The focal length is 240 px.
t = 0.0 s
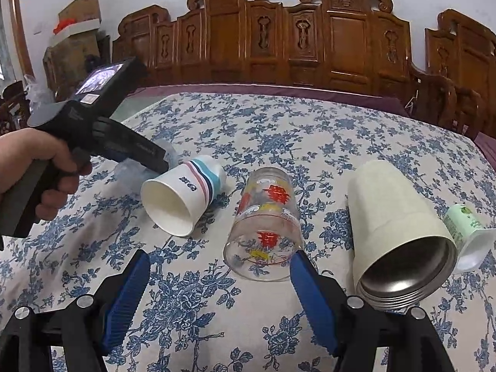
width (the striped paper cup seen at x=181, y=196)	0.058 meters
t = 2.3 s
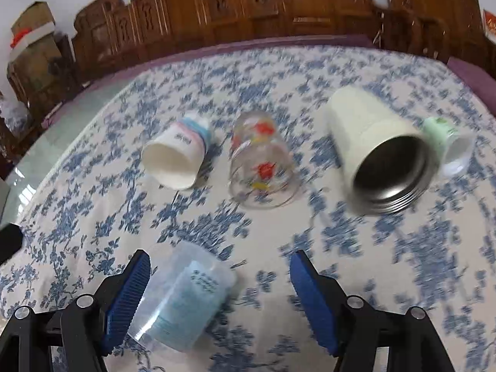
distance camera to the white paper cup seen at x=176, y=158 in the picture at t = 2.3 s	0.257 meters
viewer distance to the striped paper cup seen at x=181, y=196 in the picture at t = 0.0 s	0.221 meters
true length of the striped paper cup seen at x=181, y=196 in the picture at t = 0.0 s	0.102 meters
